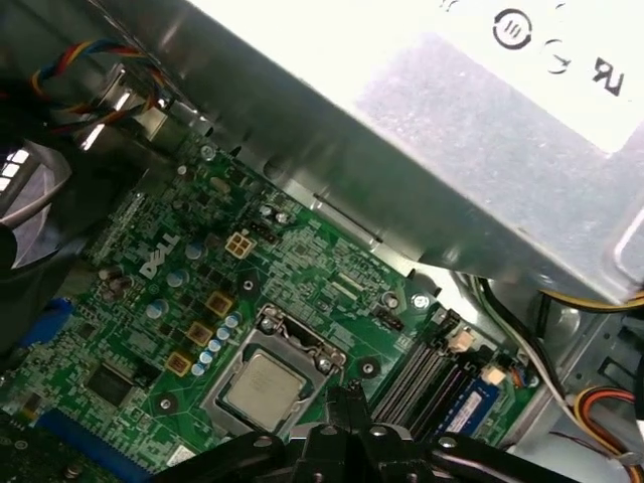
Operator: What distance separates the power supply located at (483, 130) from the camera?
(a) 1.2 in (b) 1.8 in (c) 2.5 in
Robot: c
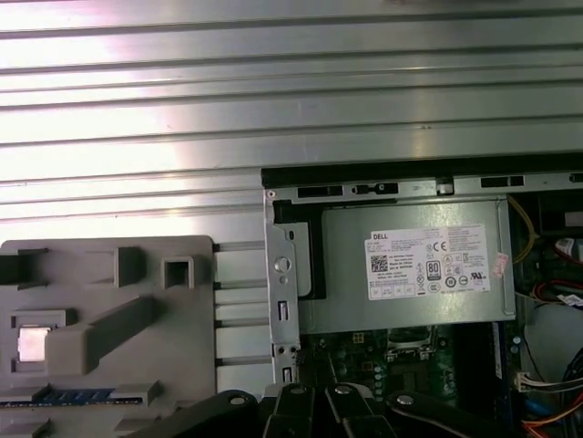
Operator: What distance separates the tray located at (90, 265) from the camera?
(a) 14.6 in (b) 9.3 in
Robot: a
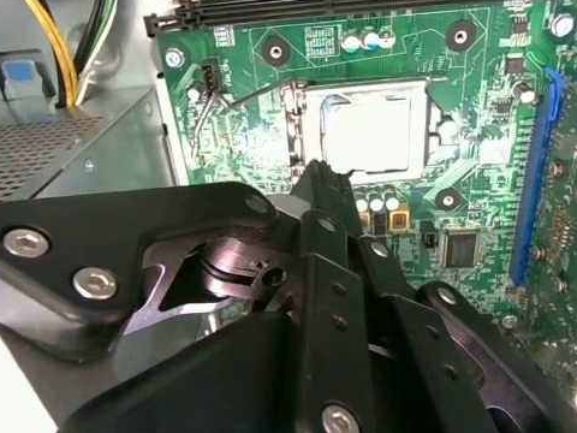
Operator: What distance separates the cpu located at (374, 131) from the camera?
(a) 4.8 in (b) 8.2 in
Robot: b
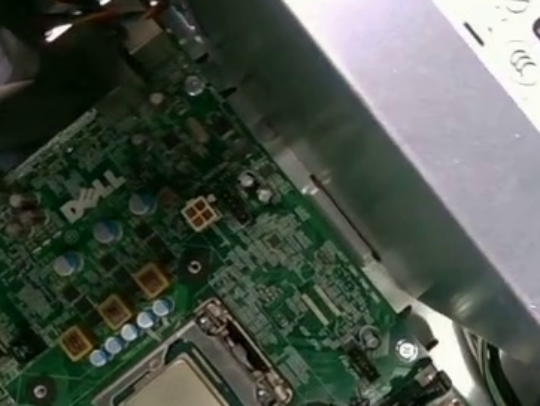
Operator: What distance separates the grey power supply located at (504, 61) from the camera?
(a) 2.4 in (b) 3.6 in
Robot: b
